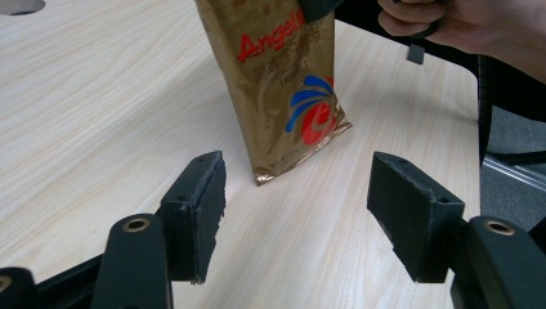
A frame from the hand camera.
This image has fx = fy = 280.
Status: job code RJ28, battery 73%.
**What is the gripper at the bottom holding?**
Nothing; its jaws are open.

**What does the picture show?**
A gold bag with red lettering and a red and blue logo stands on a light wood-grain table beyond the open black jaws of a gripper, with a person's hand at the upper right.

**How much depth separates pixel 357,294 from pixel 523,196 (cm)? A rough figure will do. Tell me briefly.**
Depth difference is 93cm.

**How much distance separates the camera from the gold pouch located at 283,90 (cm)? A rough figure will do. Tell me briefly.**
The depth is 18cm.

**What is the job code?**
The job code is RJ28.

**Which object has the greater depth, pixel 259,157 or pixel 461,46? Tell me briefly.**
Farther: pixel 461,46

